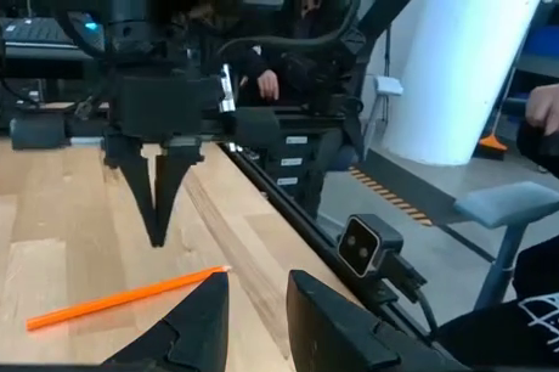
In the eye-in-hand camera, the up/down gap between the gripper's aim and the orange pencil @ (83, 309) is 4 inches down.
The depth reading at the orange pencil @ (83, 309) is 12 inches.
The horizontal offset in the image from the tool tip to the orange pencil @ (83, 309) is 5 inches left.
